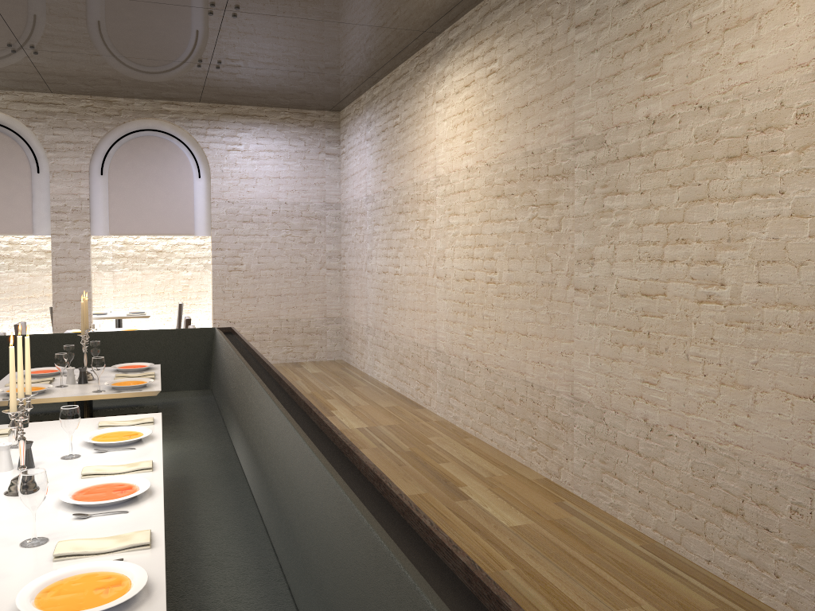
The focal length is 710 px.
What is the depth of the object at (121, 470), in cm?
299.0
